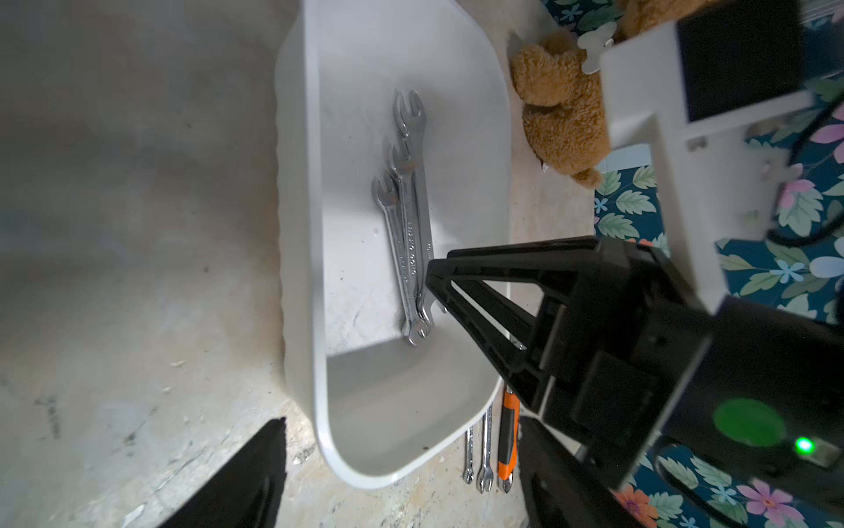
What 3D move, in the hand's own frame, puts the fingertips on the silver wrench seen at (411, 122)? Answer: Left by 0 in, up by 3 in, forward by 7 in.
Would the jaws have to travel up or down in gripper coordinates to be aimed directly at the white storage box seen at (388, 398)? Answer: Down.
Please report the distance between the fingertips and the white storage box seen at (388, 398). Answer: 5 in.
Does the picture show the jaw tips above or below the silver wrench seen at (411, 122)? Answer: Below.
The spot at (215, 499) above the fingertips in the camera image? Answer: No.
